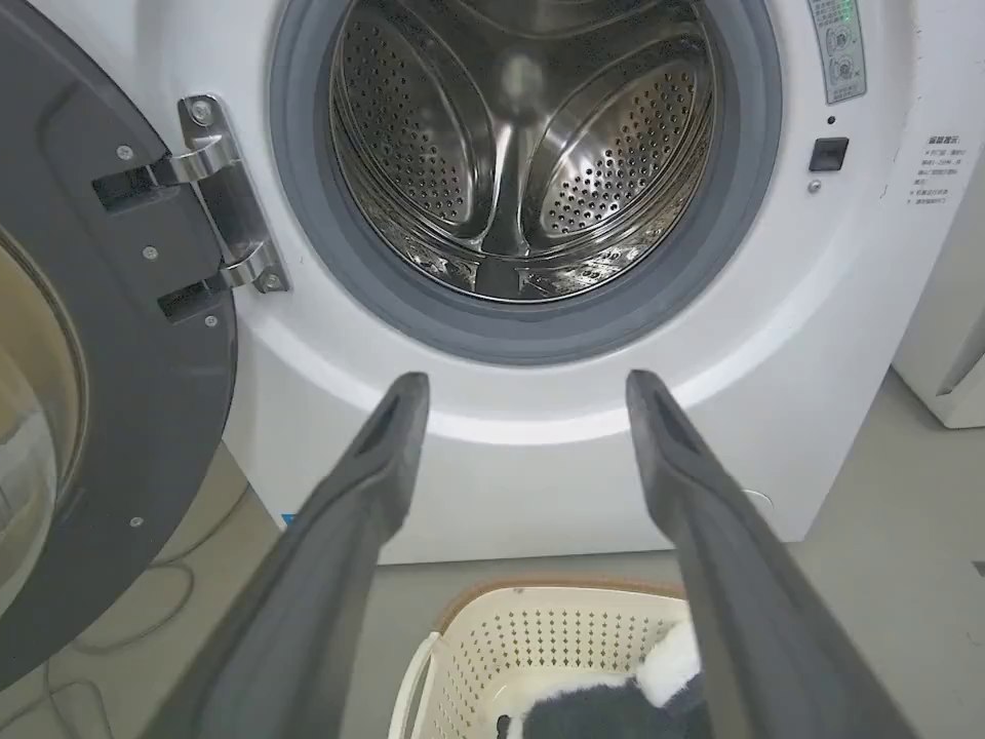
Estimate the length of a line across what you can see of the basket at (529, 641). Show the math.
Real span: about 22.9 cm
Edge pixels: (394, 705), (654, 583)
Span in the image = sqrt((654 - 394)^2 + (705 - 583)^2) = 287 px
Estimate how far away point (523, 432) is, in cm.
48.1
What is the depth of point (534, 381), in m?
0.460
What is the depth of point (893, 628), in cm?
53.7
